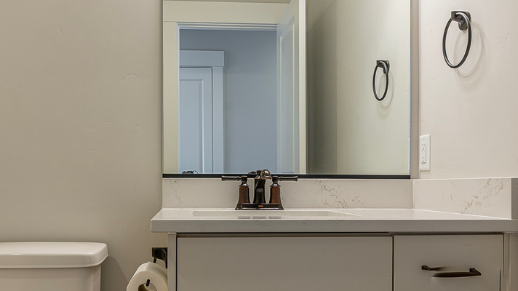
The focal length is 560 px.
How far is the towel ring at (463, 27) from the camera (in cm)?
159.2
